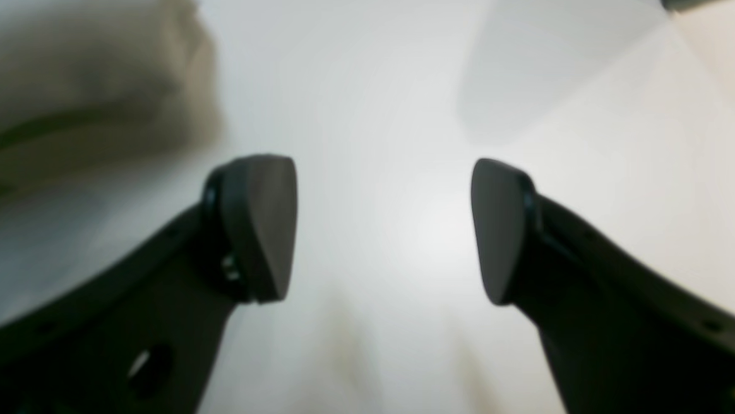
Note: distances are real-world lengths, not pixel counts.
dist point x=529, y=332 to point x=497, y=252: 22.9 centimeters.
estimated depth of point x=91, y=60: 15.8 centimeters.
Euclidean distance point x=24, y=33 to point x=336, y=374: 22.4 centimeters.
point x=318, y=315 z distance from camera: 20.6 centimeters.
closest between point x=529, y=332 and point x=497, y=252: Point x=497, y=252.
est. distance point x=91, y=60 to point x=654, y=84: 42.8 centimeters.
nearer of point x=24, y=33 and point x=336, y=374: Point x=24, y=33.
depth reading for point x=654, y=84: 31.5 centimeters.
